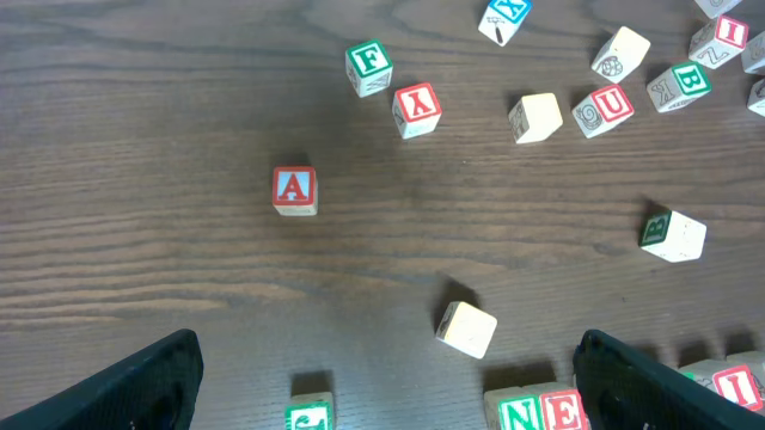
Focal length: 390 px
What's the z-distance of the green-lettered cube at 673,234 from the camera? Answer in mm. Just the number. 303
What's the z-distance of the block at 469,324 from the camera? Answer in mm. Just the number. 273
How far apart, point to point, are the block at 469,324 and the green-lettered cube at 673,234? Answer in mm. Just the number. 182
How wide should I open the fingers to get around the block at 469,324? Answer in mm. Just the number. 35
